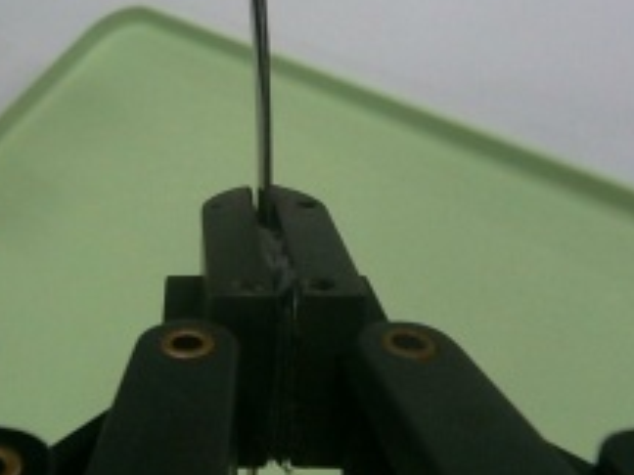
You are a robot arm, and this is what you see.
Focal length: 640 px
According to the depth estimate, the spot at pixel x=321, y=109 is 0.326 m from the camera.
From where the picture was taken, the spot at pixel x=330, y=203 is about 0.296 m away.
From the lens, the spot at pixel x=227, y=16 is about 0.390 m away.
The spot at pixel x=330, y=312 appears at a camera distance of 0.082 m.
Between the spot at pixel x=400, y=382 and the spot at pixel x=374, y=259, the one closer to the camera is the spot at pixel x=400, y=382.
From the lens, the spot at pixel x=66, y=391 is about 0.282 m away.
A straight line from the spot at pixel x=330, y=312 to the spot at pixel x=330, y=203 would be 0.215 m long.
